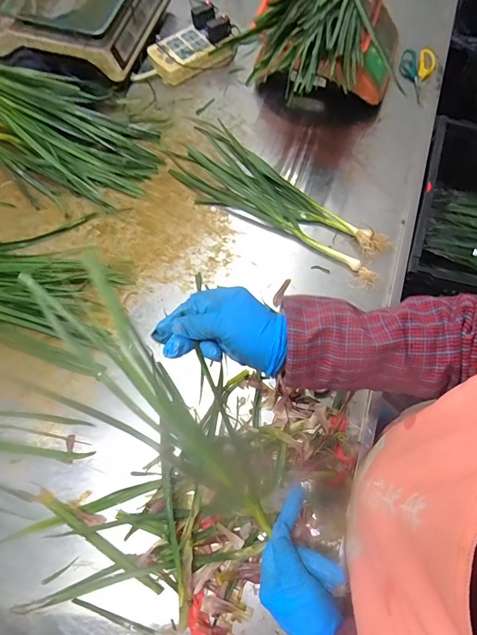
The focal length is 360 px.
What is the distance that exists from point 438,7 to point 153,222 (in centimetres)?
93.7

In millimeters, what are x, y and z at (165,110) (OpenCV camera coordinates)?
(-138, -431, 940)

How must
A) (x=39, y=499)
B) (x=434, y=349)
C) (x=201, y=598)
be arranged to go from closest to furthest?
(x=434, y=349) < (x=201, y=598) < (x=39, y=499)

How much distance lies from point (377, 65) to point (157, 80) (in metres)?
0.496

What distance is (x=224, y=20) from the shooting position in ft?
3.093

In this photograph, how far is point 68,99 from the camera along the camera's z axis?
89.6 cm

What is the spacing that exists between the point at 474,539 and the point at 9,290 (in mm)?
800

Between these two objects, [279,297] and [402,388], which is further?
[279,297]

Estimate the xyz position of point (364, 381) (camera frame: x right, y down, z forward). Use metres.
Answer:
(0.137, 0.073, 0.360)

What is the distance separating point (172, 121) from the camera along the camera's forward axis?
3.036 feet

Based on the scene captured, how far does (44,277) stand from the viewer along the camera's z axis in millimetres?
761

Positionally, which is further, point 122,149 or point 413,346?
point 122,149

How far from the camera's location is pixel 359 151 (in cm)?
82.2

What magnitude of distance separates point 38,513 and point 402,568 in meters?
0.568

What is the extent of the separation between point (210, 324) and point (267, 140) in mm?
647

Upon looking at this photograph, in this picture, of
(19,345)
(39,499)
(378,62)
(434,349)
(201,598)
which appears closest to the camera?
(434,349)

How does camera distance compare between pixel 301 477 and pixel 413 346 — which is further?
pixel 301 477

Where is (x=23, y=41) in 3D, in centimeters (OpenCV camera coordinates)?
(-42.3, -54.5, 96.7)

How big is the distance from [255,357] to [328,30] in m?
0.667

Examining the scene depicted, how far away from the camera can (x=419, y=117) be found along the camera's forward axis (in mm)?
839

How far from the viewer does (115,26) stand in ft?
3.086

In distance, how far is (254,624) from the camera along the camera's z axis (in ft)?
1.449

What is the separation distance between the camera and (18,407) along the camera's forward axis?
2.180 feet
